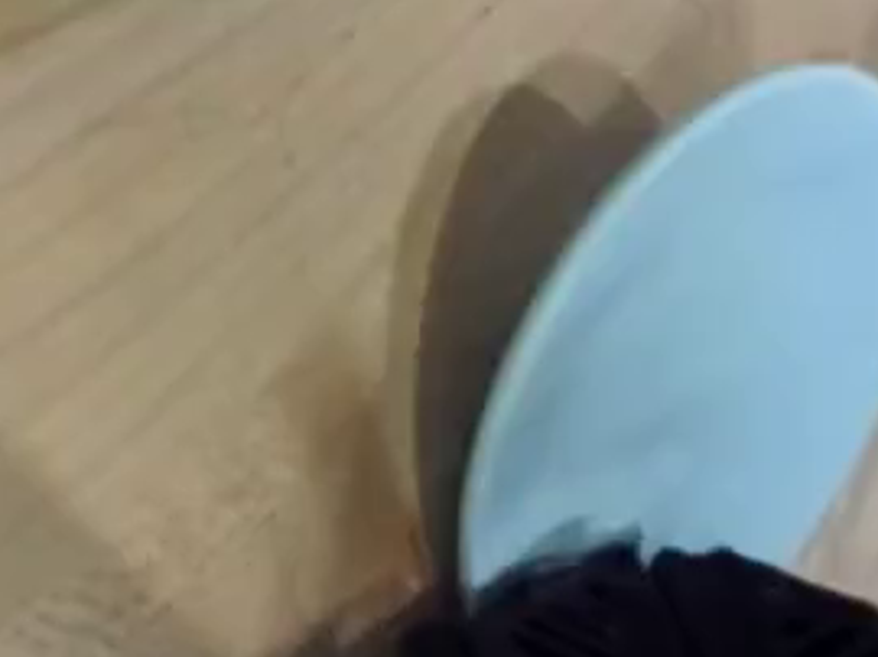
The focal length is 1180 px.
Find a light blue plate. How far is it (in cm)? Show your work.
Position in the image: (710, 346)
Opposite edges: (616, 539), (851, 68)
Apparent size = sqrt((851 - 616)^2 + (539 - 68)^2) = 526 px
Actual size: about 7.9 cm
Depth = focal length * actual size / apparent size = 1180 * 7.9 / 526 = 17.7 cm
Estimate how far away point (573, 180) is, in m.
0.203
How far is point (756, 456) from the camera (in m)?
0.204
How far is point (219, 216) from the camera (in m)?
0.131
